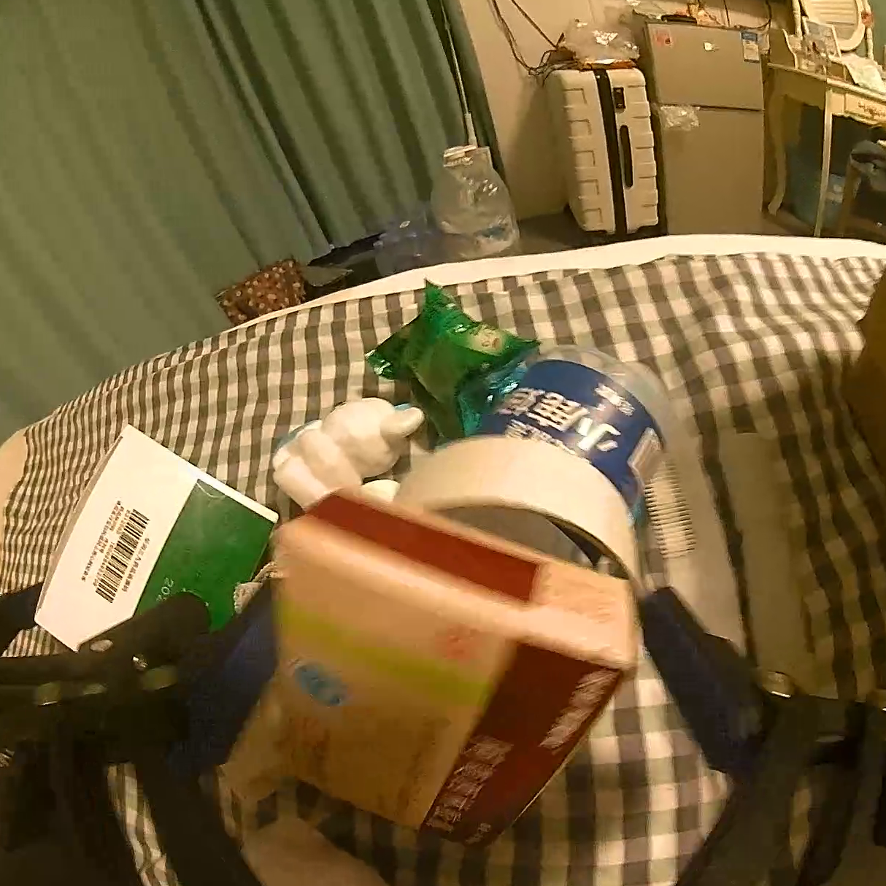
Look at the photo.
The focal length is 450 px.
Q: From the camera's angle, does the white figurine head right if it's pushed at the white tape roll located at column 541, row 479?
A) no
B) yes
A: B)
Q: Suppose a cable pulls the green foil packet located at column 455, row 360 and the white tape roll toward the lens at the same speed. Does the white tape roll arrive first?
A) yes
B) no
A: A)
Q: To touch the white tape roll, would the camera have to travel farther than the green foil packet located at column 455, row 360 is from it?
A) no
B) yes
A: A)
